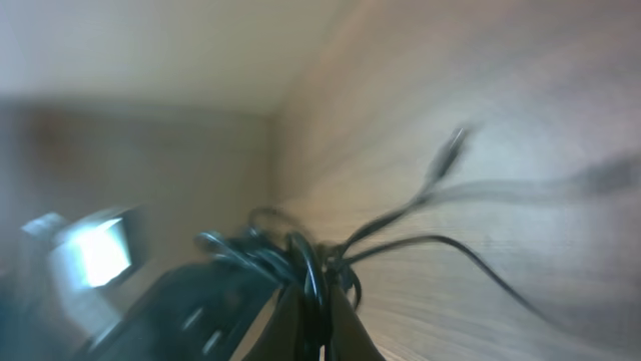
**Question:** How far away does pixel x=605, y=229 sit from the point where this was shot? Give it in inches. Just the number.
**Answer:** 8.0

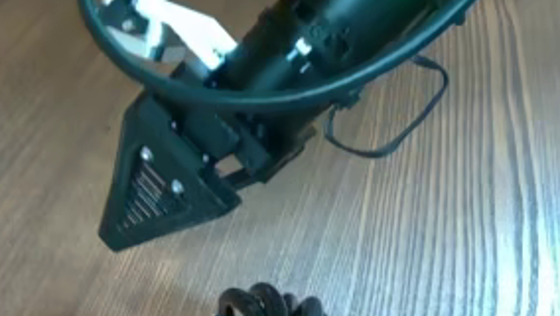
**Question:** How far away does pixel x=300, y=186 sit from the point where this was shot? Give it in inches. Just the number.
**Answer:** 19.8

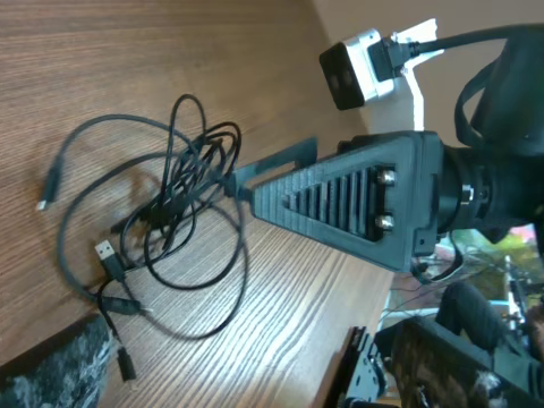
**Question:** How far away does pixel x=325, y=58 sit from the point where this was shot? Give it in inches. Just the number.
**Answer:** 9.4

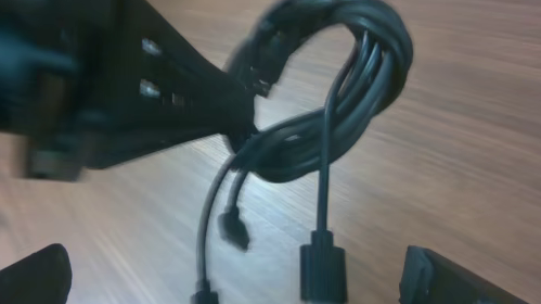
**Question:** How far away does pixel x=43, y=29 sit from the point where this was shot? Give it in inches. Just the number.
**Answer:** 4.1

